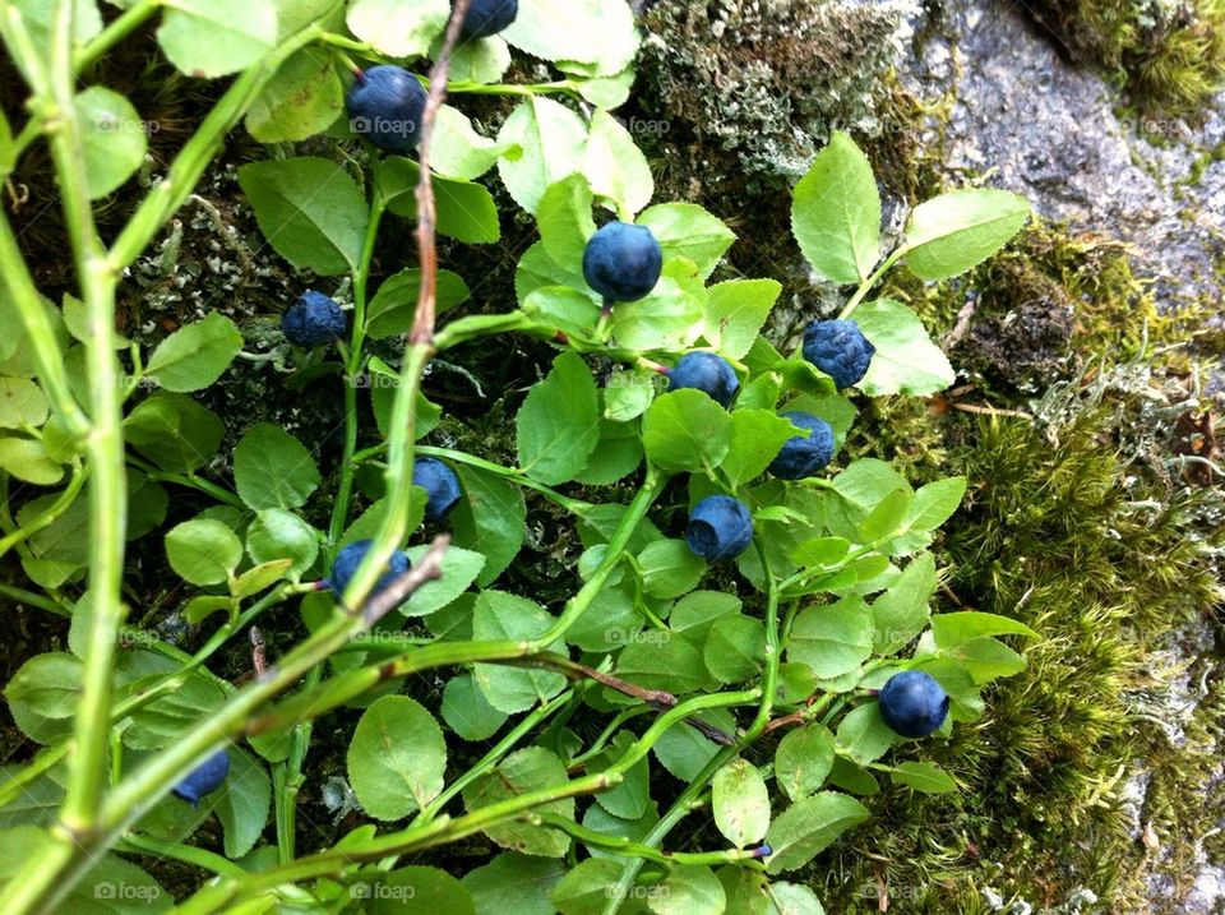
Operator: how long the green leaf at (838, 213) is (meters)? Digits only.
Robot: 0.015
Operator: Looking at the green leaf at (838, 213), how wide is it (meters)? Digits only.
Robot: 0.008
